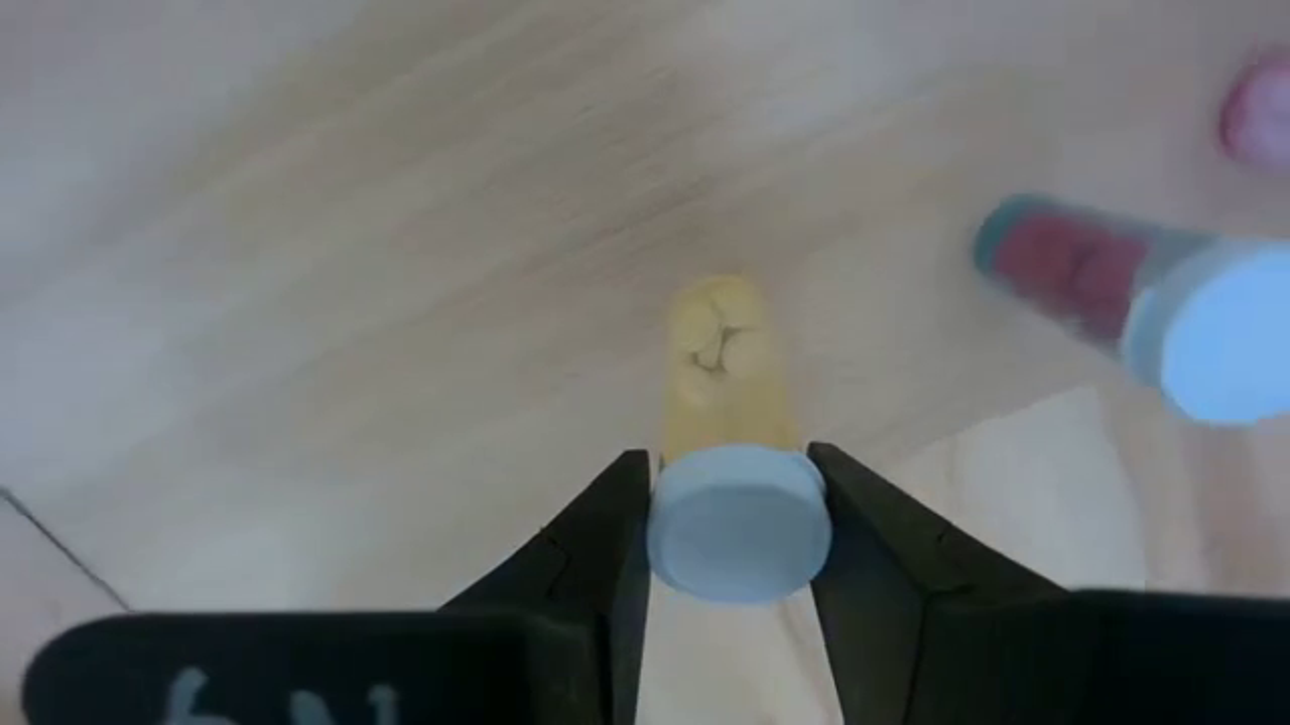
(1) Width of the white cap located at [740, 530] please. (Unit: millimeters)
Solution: Approximately 23 millimeters.
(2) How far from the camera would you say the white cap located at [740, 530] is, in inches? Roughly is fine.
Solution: Approximately 3 inches.
